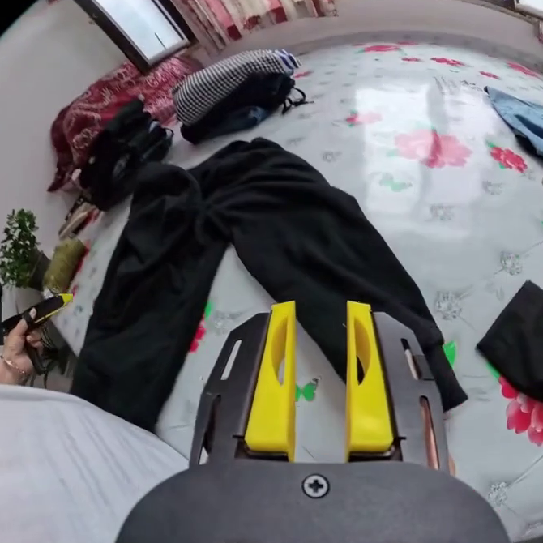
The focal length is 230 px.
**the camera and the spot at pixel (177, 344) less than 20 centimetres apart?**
no

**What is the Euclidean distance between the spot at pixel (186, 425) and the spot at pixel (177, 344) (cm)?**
13.1 centimetres

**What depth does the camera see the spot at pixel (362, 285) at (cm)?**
26.0 centimetres

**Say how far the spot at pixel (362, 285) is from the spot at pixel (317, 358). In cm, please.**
10.8 centimetres

